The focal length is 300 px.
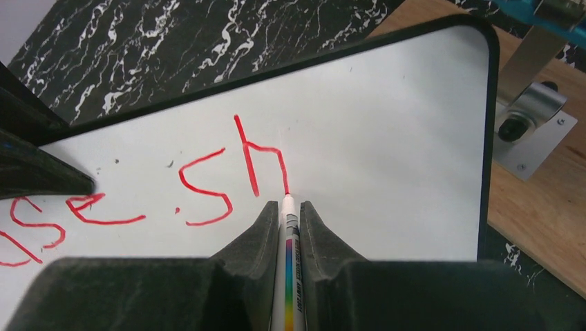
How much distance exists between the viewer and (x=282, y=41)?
463 millimetres

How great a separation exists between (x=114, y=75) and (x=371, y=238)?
1.669 feet

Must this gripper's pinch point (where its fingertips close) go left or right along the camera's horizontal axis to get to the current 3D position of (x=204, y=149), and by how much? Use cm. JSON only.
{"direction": "left", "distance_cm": 4.4}

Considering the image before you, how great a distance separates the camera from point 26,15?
0.580 meters

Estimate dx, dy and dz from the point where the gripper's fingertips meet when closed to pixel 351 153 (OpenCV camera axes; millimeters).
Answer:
(42, -27, 27)

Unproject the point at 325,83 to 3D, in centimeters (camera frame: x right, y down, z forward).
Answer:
(1.7, -4.6, 16.1)

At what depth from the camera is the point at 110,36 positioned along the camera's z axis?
20.90 inches

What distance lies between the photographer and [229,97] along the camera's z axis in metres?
0.163

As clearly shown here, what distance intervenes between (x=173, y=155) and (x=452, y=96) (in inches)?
6.39

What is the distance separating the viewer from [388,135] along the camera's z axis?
0.563 feet

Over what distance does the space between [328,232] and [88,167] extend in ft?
0.514

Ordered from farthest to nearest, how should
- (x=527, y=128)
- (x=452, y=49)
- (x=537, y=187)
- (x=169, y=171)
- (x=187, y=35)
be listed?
(x=187, y=35), (x=537, y=187), (x=527, y=128), (x=169, y=171), (x=452, y=49)

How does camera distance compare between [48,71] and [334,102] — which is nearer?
[334,102]

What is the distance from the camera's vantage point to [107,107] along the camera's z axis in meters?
0.483

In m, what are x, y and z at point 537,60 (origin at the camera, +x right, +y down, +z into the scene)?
(0.206, -0.092, 0.250)

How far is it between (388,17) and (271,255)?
455 millimetres

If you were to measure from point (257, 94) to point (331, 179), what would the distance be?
0.220ft

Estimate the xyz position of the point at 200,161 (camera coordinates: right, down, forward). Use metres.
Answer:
(-0.056, -0.004, 0.180)

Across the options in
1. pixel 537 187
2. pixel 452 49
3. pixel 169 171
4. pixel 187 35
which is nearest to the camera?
pixel 452 49

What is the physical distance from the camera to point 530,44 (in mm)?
243

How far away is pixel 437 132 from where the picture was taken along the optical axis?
17.0 centimetres

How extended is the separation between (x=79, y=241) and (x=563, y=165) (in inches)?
18.58

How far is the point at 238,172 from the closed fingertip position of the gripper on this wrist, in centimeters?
4.6

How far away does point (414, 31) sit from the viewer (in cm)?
15.0

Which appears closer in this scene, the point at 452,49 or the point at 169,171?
the point at 452,49

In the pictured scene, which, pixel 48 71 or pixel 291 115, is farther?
pixel 48 71

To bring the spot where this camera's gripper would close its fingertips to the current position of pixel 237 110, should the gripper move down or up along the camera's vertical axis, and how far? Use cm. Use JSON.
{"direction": "up", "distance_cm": 5.0}
